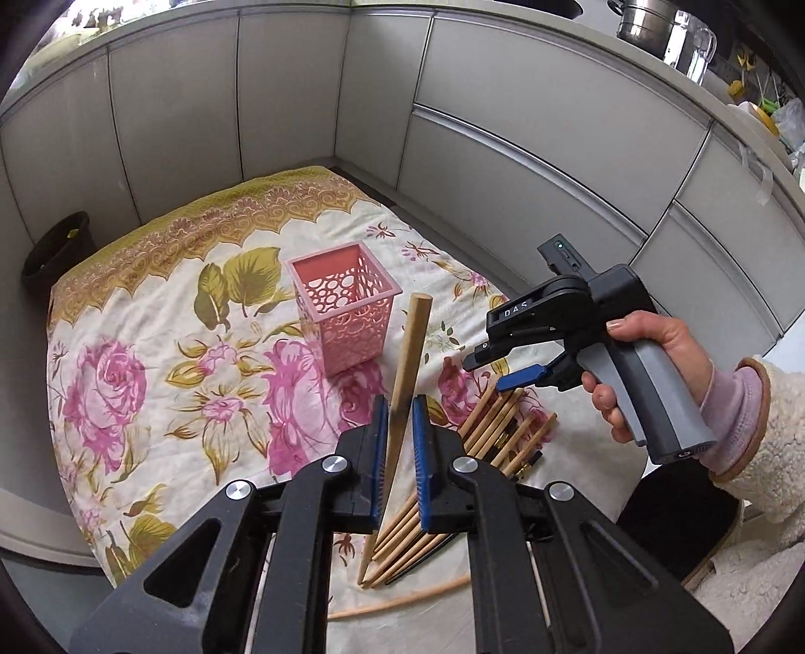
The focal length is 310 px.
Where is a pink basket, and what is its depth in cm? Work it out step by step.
Pixel: (345, 292)
Edges: (333, 248), (365, 360)
Apparent span = sqrt((365 - 333)**2 + (360 - 248)**2) = 116 px
True span ~ 11.6 cm
Depth = focal length * true span / apparent span = 310 * 11.6 / 116 = 31.0 cm
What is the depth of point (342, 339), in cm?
26.7
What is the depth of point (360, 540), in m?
0.21
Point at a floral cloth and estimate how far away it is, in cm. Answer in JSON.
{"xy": [185, 382], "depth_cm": 26.4}
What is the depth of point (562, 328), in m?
0.21
